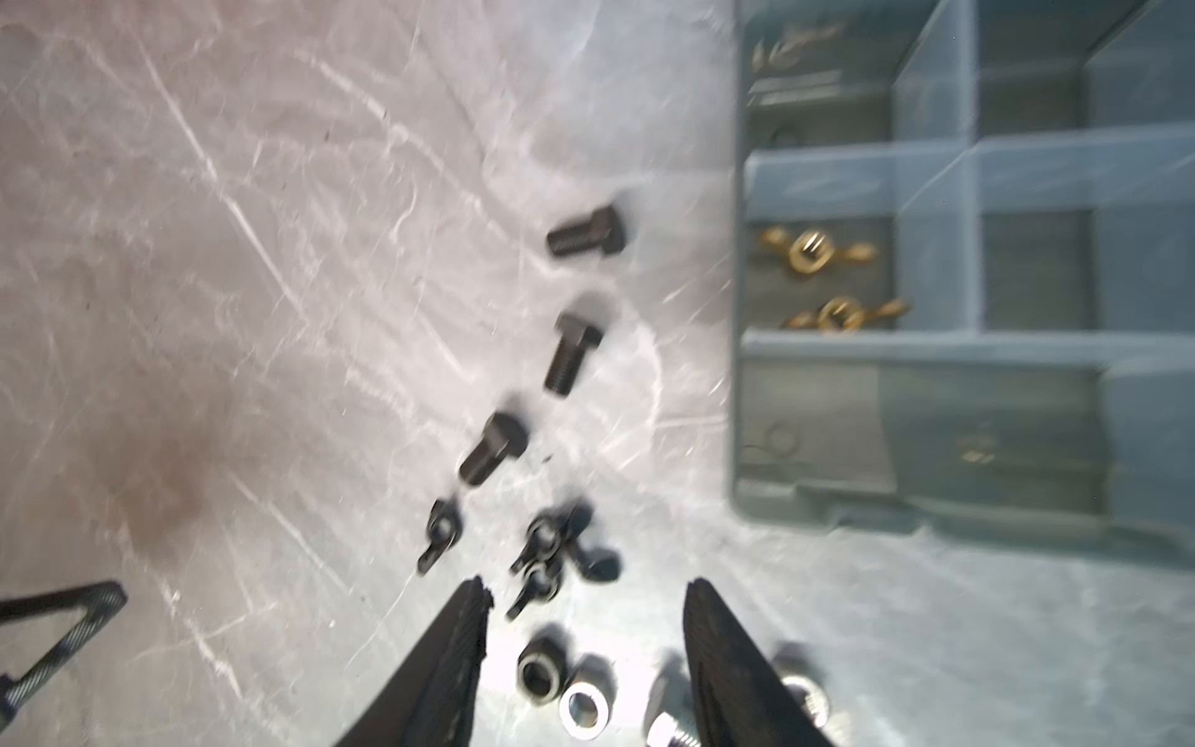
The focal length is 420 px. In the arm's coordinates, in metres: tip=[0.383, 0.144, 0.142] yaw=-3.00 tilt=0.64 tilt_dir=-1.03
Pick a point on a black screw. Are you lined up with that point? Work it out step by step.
Black screw: pixel (504, 437)
Going straight down, the gripper lands at: (649, 496)
Offset right in the image: about -0.072 m
Offset up in the image: about 0.028 m
Image right, in the arm's axes = (cos(yaw), sin(yaw)) = (cos(-3.00), sin(-3.00)) = (-0.990, -0.141)
Image up, in the arm's axes = (-sin(yaw), cos(yaw)) = (0.141, -0.990)
Move = offset right * image right + offset up * image up = -0.072 * (-0.990, -0.141) + 0.028 * (0.141, -0.990) = (0.075, -0.018) m
Goal = tip + move = (0.383, 0.144) + (0.075, -0.018) = (0.458, 0.126) m
Length of the move = sqrt(0.075^2 + (-0.018)^2) = 0.077 m
Lined up (within 0.02 m)? 0.077 >= 0.02, so no
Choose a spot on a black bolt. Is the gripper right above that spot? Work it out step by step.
Black bolt: pixel (599, 231)
Going straight down, the gripper lands at: (649, 496)
Offset right in the image: about -0.020 m
Offset up in the image: about 0.126 m
Image right, in the arm's axes = (cos(yaw), sin(yaw)) = (cos(-3.00), sin(-3.00)) = (-0.990, -0.141)
Image up, in the arm's axes = (-sin(yaw), cos(yaw)) = (0.141, -0.990)
Move = offset right * image right + offset up * image up = -0.020 * (-0.990, -0.141) + 0.126 * (0.141, -0.990) = (0.038, -0.122) m
Goal = tip + move = (0.383, 0.144) + (0.038, -0.122) = (0.421, 0.022) m
Length of the move = sqrt(0.038^2 + (-0.122)^2) = 0.128 m
Lined up (within 0.02 m)? 0.128 >= 0.02, so no
